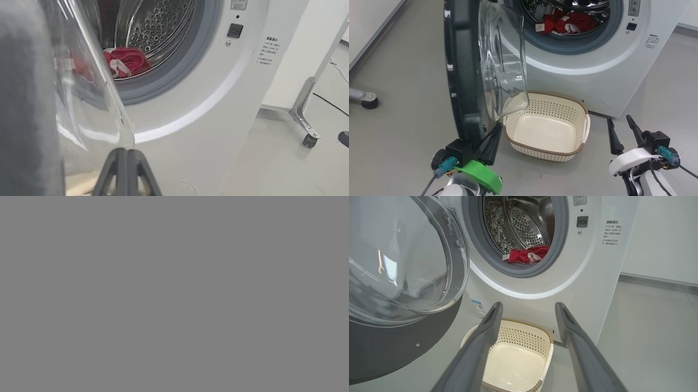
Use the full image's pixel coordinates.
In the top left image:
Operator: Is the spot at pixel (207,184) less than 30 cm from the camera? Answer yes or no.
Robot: No.
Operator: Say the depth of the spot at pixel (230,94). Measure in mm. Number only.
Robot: 511
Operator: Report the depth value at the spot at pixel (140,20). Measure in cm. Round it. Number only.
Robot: 75
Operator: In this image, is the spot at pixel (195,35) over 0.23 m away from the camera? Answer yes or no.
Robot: Yes.
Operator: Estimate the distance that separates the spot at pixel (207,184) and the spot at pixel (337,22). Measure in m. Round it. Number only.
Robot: 0.82
